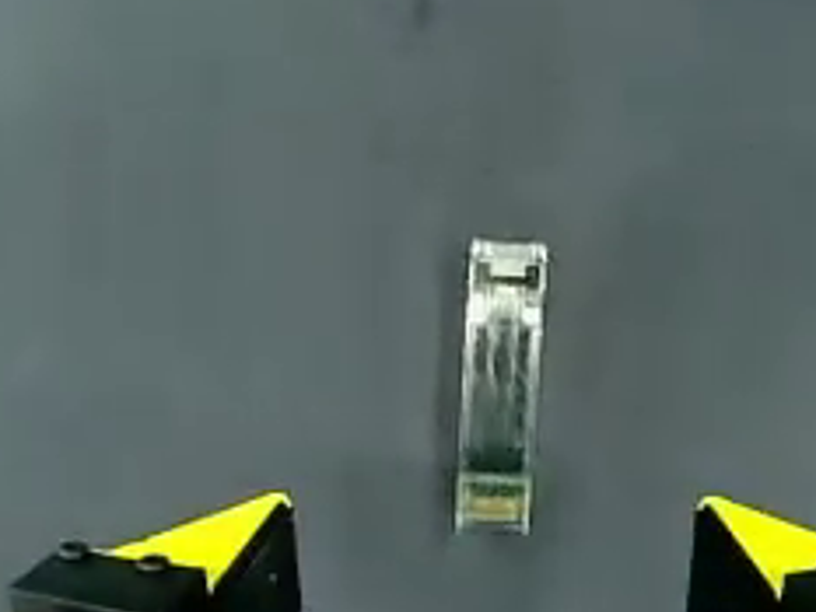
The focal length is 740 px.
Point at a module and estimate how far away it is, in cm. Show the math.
Pixel: (502, 386)
Edges: (491, 528), (509, 242)
Size in the image = √((509 - 491)² + (528 - 242)²) = 287 px
Actual size ≈ 5.8 cm
Depth = focal length · actual size / size in the image = 740 · 5.8 / 287 = 15.0 cm
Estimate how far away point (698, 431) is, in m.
0.144
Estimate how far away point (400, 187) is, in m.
0.147
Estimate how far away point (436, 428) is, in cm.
14.2
